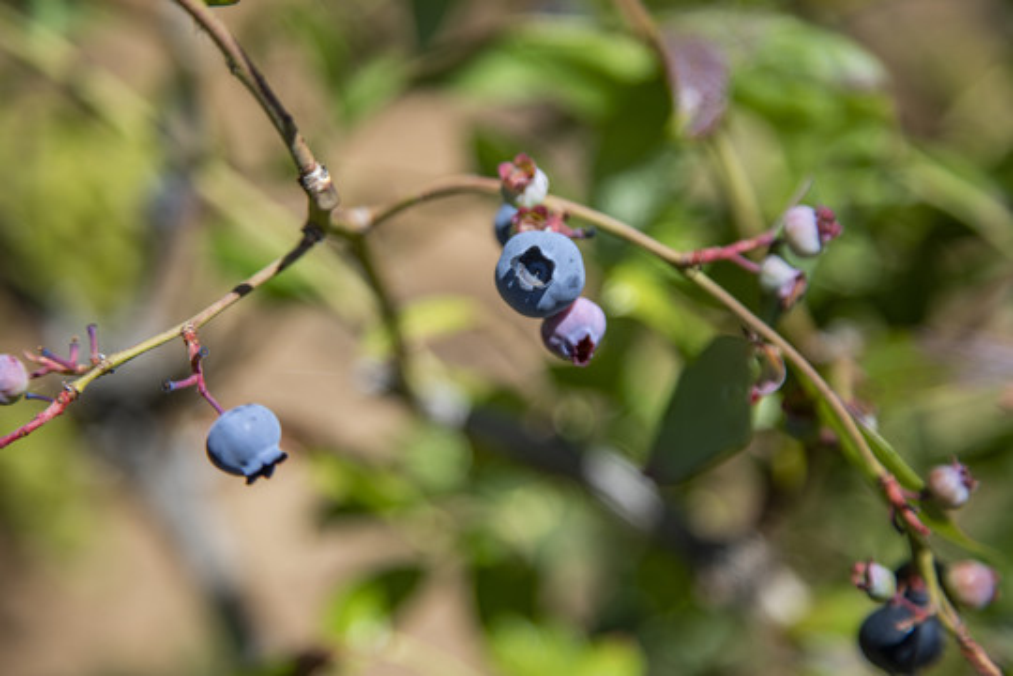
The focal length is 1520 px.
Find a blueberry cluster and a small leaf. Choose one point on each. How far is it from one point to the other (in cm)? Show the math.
Blueberry cluster: at (543, 265), depth ≈ 22.5 cm
Small leaf: at (706, 412), depth ≈ 24.9 cm
Gap across the image ≈ 3.6 cm
Depth gap = 24.9 - 22.5 = 2.4 cm
Straight-line distance = sqrt(gap across the image^2 + depth gap^2) = sqrt(3.6^2 + 2.4^2) = 4.3 cm
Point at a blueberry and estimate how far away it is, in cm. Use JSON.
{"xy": [539, 273], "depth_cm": 22.6}
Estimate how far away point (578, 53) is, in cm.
33.1
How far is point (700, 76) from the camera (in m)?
0.301
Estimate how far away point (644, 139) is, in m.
0.330
